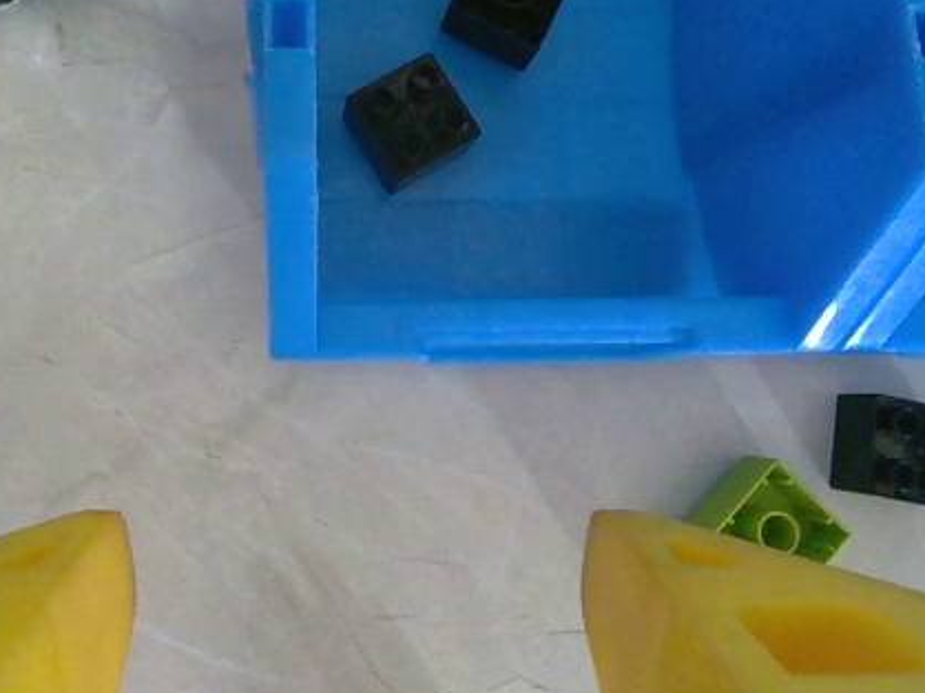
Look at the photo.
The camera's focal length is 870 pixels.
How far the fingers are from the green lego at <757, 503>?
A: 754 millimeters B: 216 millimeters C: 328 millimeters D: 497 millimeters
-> B
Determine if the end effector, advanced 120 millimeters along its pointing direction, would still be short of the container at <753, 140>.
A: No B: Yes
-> B
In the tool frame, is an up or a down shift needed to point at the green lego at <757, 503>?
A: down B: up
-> A
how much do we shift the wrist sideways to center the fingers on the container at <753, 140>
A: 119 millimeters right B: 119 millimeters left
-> A
